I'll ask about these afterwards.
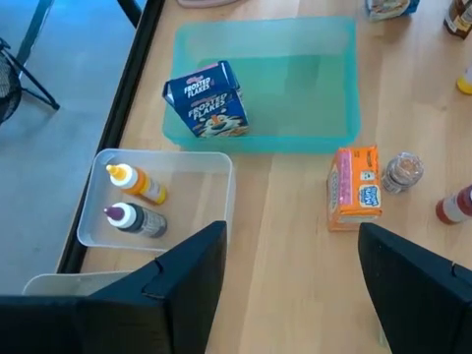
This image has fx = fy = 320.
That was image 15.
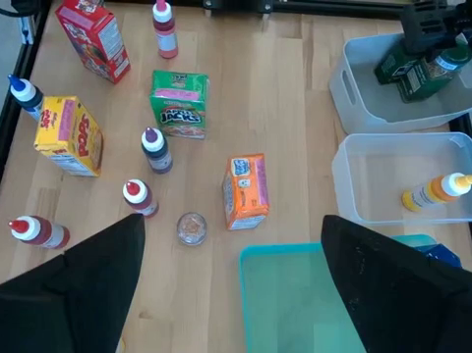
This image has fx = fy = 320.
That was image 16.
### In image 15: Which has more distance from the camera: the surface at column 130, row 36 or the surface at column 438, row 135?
Farther: the surface at column 130, row 36

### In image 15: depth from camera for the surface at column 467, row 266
365 millimeters from the camera.

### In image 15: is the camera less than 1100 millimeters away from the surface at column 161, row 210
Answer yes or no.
Yes.

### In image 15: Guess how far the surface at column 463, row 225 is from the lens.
380 millimeters, roughly.

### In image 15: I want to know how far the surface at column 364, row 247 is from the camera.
97 millimeters or so.

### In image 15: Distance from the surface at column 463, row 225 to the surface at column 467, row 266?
Estimated: 51 millimeters.

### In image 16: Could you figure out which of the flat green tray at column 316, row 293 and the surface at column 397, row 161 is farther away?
Looks like the surface at column 397, row 161.

